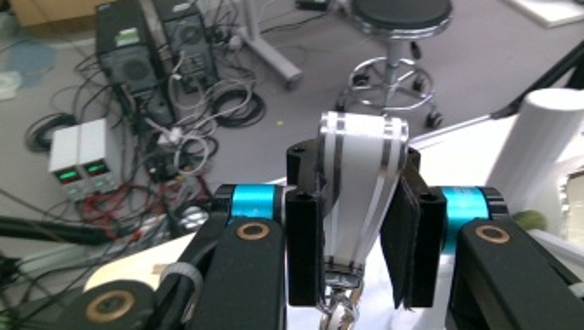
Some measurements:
Q: How far off is the white post @ x=555, y=131 from whoever took this picture?
A: 13 cm
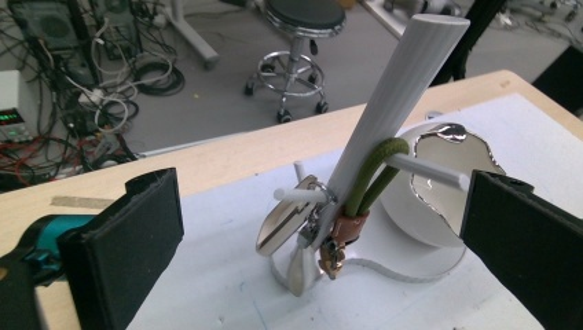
Q: How far off is the white stand @ x=395, y=109 from whoever took this picture?
A: 14 cm
